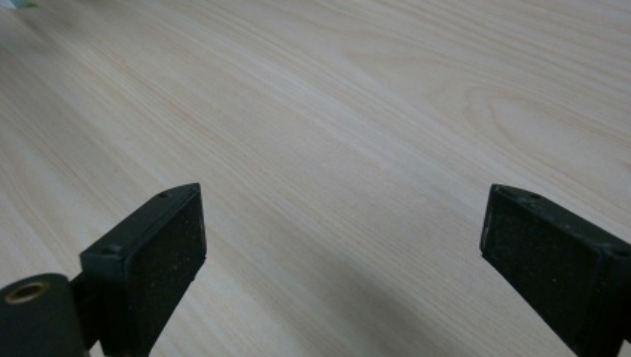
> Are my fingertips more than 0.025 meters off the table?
Yes
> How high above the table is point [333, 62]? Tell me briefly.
Measured up from the table, point [333, 62] is at 0.000 meters.
